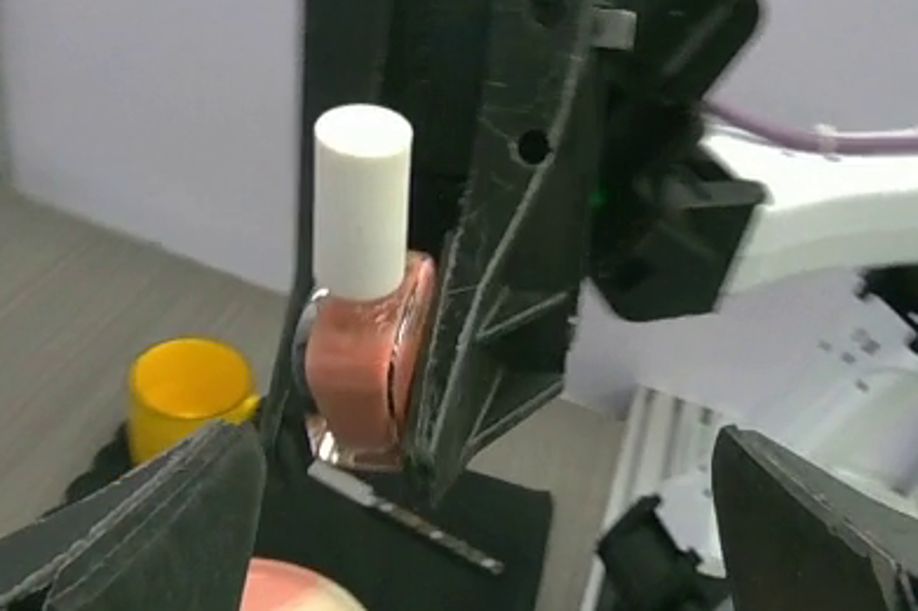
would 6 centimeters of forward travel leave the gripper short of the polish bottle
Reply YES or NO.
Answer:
NO
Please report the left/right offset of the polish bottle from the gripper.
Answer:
Roughly 2.1 centimeters to the left for the polish bottle.
